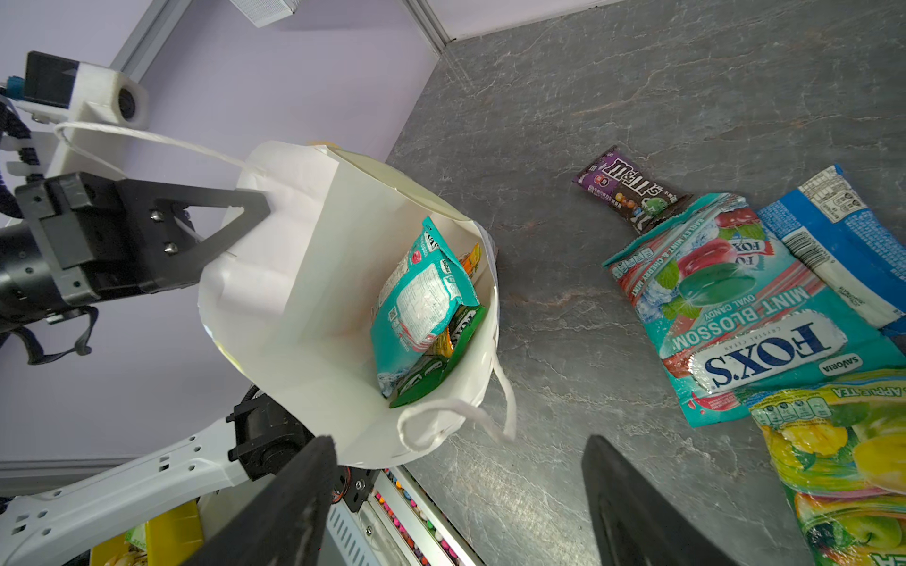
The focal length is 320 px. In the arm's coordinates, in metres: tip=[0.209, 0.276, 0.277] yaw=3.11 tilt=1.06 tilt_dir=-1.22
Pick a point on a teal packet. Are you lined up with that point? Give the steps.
Teal packet: pixel (421, 303)
Spot straight below the gripper: (618, 455)
Offset right in the picture: about -0.118 m
Offset up in the picture: about 0.114 m
Picture right, in the arm's axes = (cos(yaw), sin(yaw)) = (cos(3.11), sin(3.11)) = (-1.000, 0.032)
Picture up, in the arm's axes = (-sin(yaw), cos(yaw)) = (-0.032, -1.000)
Move = offset right * picture right + offset up * picture up = -0.118 * (-1.000, 0.032) + 0.114 * (-0.032, -1.000) = (0.114, -0.118) m
New position = tip + move = (0.209, 0.276) + (0.114, -0.118) = (0.323, 0.158) m
Distance to move = sqrt(0.114^2 + (-0.118)^2) = 0.164 m
Lined up (within 0.02 m)? 0.164 >= 0.02, so no
